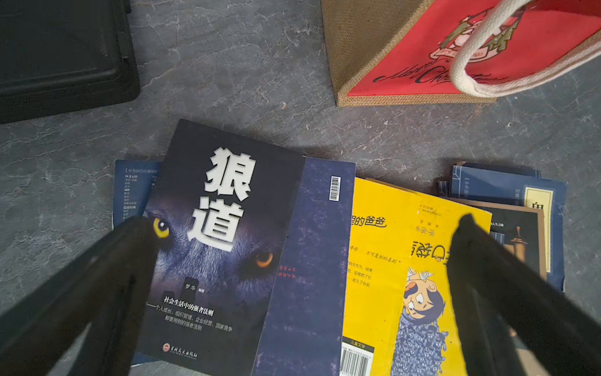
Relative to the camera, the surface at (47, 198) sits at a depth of 27.7 cm.
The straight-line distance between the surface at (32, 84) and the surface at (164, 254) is 18.2 cm.
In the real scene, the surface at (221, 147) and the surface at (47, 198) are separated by 18.5 cm, point to point.
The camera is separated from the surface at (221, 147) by 28.0 cm.
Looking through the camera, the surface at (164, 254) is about 25.8 cm away.
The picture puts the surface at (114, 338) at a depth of 8.0 cm.
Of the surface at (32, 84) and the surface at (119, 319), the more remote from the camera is the surface at (32, 84).
